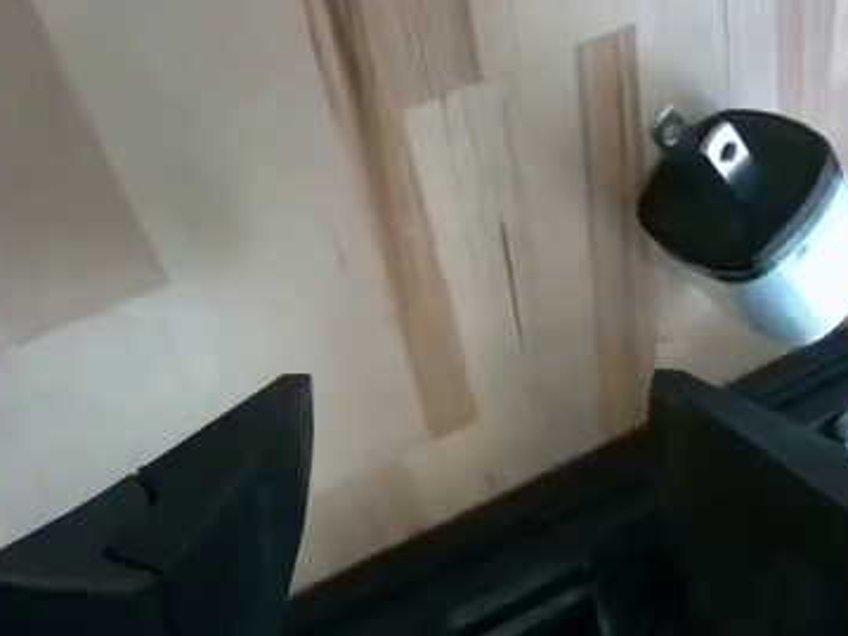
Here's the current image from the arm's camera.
Q: Robot, is the metal prong at (723, 147) under 98 mm from your finger tips? True or false?
A: true
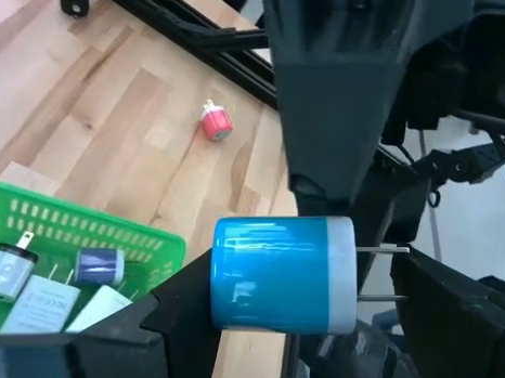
Q: Robot, is the green basket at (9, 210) under 100 mm from your finger tips? True or false?
A: false
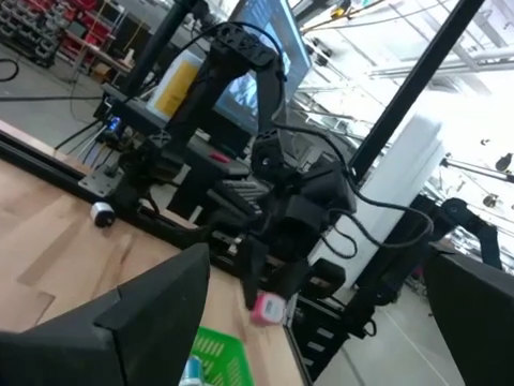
Q: Robot, is the green basket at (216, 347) under 800 mm from your finger tips? True or false?
A: true
